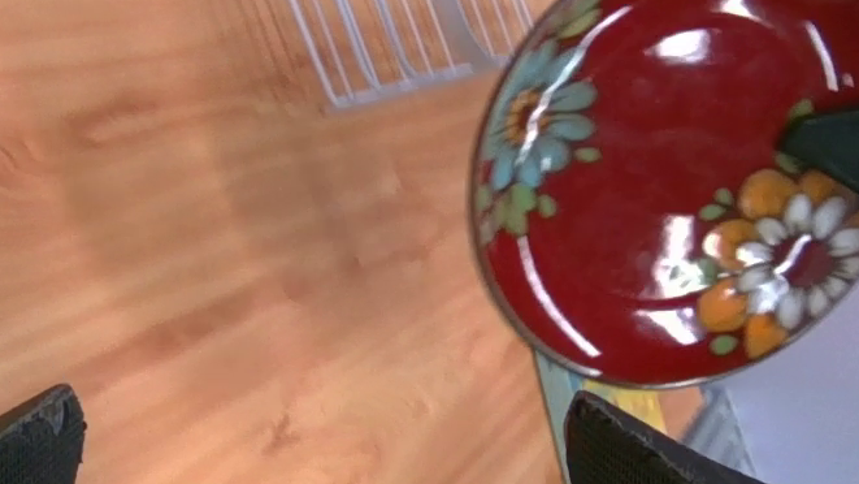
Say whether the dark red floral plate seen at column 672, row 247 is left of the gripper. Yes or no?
No
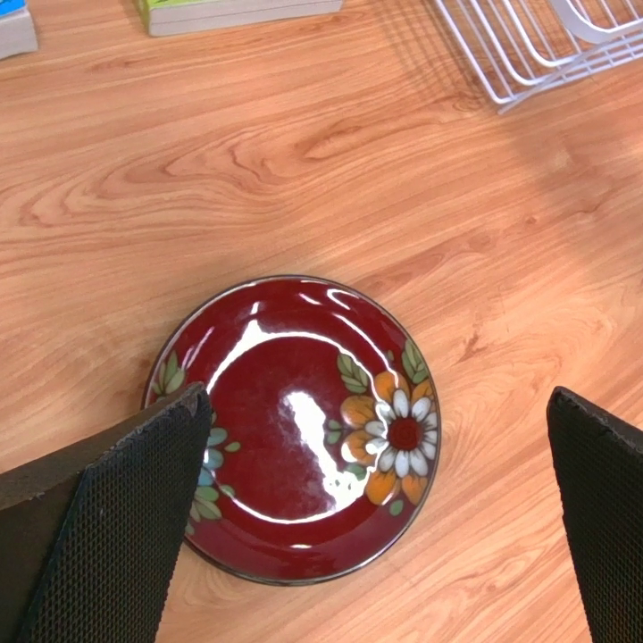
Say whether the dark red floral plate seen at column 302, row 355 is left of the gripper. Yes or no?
Yes
